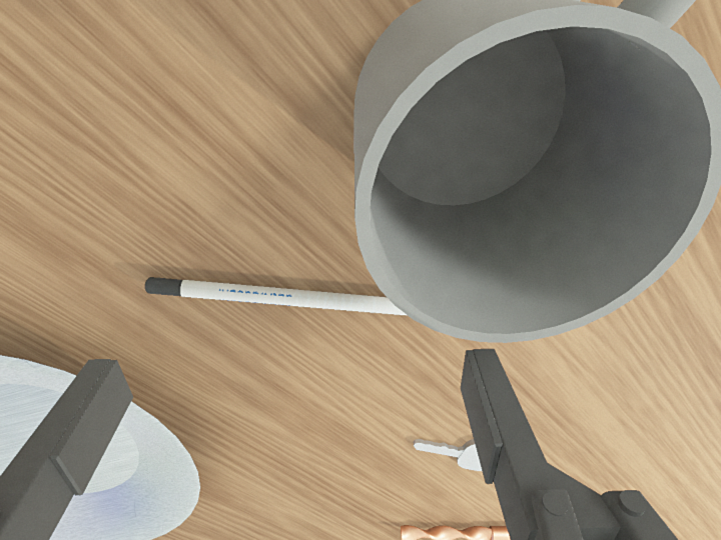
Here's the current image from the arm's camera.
Input: how much further forward from fingertips to the mug
Options: 5.6 in | 2.4 in | 1.6 in | 3.6 in
Output: 2.4 in
Input: From the wrist camera view, how far is the key from the fingertips?
Options: 14.1 in | 29.6 in | 6.7 in | 3.2 in
Output: 6.7 in
Input: Approach-axis distance from fingertips to the pen, please.
Options: 1.2 in | 0.6 in | 0.3 in | 2.4 in
Output: 2.4 in
